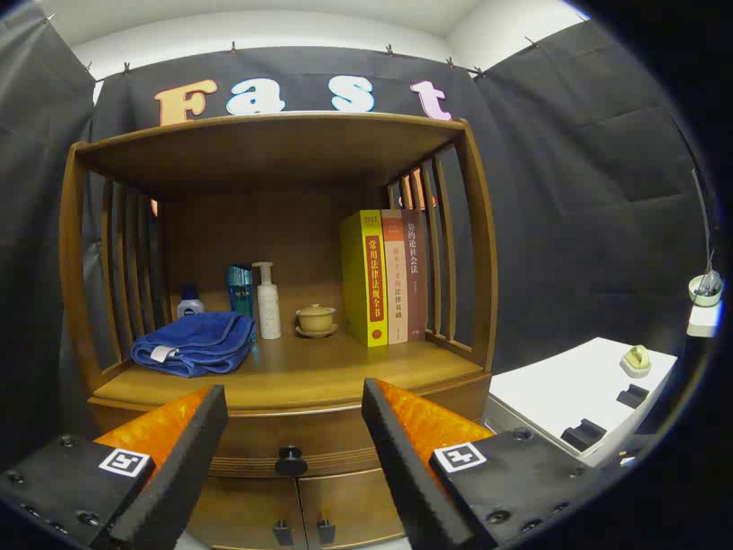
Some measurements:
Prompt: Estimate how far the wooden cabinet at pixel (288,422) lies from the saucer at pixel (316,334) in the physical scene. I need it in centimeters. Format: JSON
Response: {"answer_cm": 33.3}

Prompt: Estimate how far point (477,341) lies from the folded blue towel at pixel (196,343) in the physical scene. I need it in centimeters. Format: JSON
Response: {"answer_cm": 43.7}

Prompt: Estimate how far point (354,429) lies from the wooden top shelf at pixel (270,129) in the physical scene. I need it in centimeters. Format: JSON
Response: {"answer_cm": 47.6}

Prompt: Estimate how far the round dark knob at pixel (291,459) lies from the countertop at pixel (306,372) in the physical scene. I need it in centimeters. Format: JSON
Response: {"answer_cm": 16.3}

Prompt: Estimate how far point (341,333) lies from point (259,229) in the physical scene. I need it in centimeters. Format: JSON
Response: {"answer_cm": 34.8}

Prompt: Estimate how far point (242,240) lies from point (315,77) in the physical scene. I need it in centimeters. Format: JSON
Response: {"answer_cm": 89.2}

